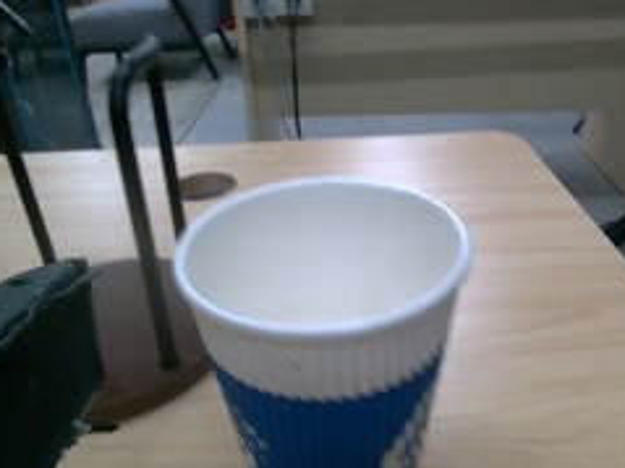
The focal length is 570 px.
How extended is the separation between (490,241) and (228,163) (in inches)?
8.50

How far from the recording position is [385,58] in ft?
4.88

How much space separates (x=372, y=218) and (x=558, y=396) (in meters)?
0.11

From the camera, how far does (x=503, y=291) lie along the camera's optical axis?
0.28m

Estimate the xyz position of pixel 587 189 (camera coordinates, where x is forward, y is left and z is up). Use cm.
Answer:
(185.1, -91.0, 14.7)

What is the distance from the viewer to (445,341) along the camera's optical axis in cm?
14.9

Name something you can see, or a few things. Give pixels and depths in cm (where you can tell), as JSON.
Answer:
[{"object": "cup", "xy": [328, 351], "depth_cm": 12.6}, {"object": "holder", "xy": [142, 325]}]

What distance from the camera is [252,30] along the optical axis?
145.8 cm

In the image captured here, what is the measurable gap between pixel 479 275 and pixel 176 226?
157 millimetres

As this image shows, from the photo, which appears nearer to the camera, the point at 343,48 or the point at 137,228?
the point at 137,228

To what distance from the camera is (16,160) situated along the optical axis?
0.25 meters

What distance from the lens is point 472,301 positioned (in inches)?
10.91

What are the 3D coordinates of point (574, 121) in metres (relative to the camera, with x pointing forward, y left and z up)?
(2.402, -1.122, 0.482)

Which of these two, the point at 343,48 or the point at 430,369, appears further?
the point at 343,48

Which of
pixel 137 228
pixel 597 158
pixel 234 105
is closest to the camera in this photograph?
pixel 137 228

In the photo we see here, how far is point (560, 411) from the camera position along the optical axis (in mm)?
213

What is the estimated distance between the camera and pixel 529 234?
1.082 ft

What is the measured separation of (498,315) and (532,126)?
7.660ft
